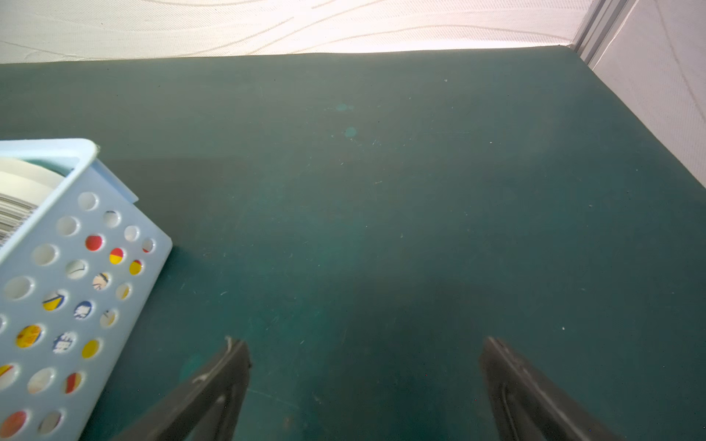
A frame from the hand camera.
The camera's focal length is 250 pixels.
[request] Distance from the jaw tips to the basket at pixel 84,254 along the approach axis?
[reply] 1.8 in
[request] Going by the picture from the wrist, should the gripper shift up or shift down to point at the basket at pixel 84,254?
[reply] up
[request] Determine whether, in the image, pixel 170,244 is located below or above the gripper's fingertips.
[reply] above
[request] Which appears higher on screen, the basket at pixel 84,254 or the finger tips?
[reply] the basket at pixel 84,254
